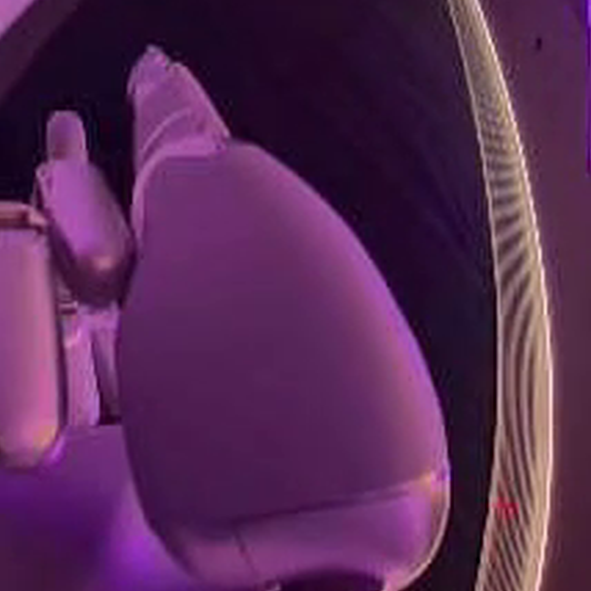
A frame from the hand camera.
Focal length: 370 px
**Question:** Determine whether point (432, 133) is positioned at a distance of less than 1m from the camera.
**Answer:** no

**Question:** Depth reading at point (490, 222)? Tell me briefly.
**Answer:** 2.1m, roughly.

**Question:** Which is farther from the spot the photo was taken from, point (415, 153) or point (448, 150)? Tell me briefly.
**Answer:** Point (448, 150) is more distant.

